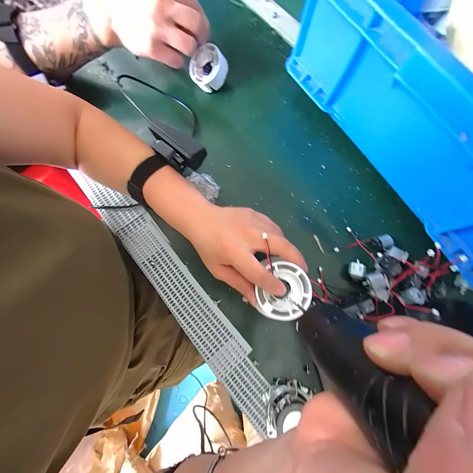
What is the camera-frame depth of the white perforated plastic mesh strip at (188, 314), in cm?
27.4
